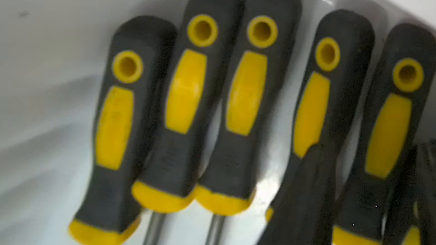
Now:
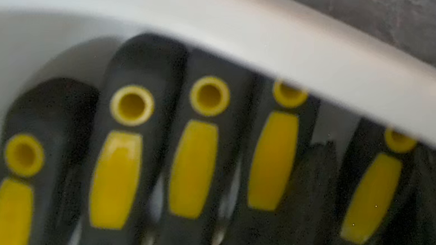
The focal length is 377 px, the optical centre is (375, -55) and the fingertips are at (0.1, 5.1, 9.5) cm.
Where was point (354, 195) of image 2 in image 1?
[372, 132]
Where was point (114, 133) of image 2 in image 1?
[187, 51]
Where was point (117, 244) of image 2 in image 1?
[182, 148]
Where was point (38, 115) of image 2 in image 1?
[138, 36]
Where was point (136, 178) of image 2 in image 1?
[200, 91]
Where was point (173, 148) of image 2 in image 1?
[231, 75]
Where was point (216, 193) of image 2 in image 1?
[263, 116]
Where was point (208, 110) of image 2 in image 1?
[260, 43]
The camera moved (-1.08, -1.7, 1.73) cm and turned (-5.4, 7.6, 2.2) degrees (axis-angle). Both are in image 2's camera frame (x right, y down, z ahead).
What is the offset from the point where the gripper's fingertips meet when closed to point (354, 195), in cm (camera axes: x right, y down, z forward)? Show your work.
Match in image 1: (372, 132)
Lens distortion: small
Without the rotation = (372, 132) rotated by (5.4, -7.6, -2.2) degrees = (329, 92)
Parallax in y = 92 - 195 = -103 px
Pixels from centre = 92 - (-55) = 147 px
Depth = (focal length * move down - pixels from centre * move ahead) / parallax = (377 * (-1.7) - 147 * 1.73) / (-103) = (-640.9 - 254.31) / (-103) = -895.21 / (-103) = 8.7 cm
Right of the camera ≈ -0.5 cm
Down from the camera ≈ 5.4 cm
Offset = (right, down, depth) - fingertips = (-0.5, 5.4, 8.7) - (0.1, 5.1, 9.5) = (-0.6, 0.3, -0.8) cm
Between the fingers? yes
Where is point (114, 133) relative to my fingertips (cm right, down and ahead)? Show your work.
Match in image 1: (187, 51)
Lens distortion: small
Without the rotation = (187, 51) rotated by (5.4, -7.6, -2.2) degrees = (129, 29)
Parallax in y = 29 - 133 = -104 px
Pixels from centre = 29 - (-55) = 84 px
Depth = (focal length * move down - pixels from centre * move ahead) / parallax = (377 * (-1.7) - 84 * 1.73) / (-104) = (-640.9 - 145.32) / (-104) = -786.22 / (-104) = 7.6 cm
Right of the camera ≈ -5.2 cm
Down from the camera ≈ 3.5 cm
Offset = (right, down, depth) - fingertips = (-5.2, 3.5, 7.6) - (0.1, 5.1, 9.5) = (-5.3, -1.6, -1.9) cm
Between the fingers? no
